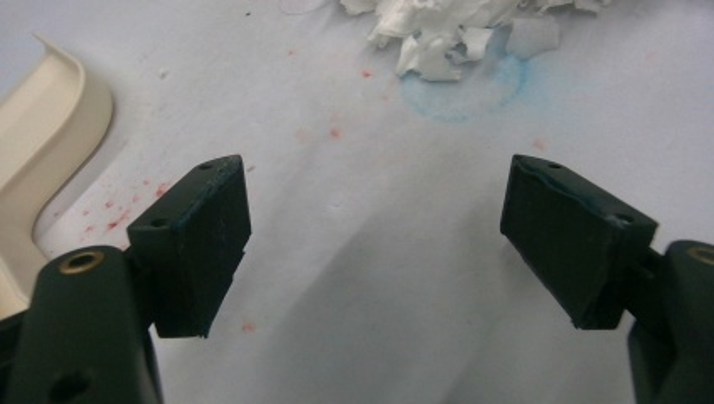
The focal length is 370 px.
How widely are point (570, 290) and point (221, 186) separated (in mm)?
81

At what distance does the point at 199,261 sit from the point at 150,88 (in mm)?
143

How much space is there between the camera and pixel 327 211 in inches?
4.93

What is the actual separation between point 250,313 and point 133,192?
0.08m

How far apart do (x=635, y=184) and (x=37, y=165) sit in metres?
0.22

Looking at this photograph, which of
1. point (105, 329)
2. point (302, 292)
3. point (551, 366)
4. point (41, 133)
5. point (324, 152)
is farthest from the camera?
point (41, 133)

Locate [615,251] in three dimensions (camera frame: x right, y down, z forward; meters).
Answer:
(0.047, 0.009, 0.065)

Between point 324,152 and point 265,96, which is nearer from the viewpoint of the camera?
point 324,152

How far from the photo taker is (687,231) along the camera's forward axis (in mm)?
94

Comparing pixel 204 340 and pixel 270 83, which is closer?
pixel 204 340

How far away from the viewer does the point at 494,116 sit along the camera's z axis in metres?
0.12

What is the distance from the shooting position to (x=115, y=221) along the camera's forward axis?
150mm

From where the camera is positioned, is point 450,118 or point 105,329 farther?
point 450,118

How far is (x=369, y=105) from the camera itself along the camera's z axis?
0.14 metres

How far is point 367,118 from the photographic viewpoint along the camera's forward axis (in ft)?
0.45

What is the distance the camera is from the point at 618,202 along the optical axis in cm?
7.1

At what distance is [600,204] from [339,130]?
91 mm

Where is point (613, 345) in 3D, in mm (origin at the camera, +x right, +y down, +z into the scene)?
(63, 35, 89)

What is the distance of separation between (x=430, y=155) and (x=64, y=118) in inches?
6.06

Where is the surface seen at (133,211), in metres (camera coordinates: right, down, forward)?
(-0.091, 0.004, 0.150)

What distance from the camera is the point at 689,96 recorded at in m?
0.11

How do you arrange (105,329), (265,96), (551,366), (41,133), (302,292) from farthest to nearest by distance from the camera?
(41,133), (265,96), (302,292), (551,366), (105,329)

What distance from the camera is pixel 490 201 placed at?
0.366ft
